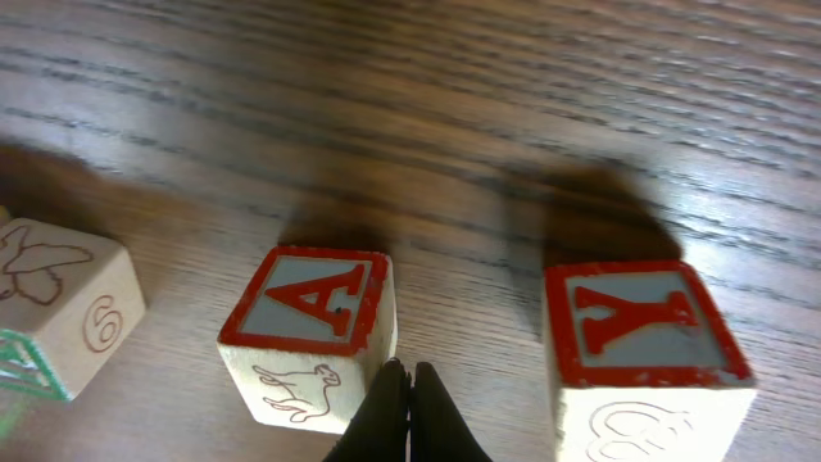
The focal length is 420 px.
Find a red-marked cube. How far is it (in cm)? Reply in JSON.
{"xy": [305, 344], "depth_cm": 8.0}
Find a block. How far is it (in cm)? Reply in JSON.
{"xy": [654, 383], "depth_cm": 6.6}
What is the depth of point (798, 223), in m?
0.078
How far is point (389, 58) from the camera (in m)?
0.070
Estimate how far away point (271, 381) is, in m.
0.086
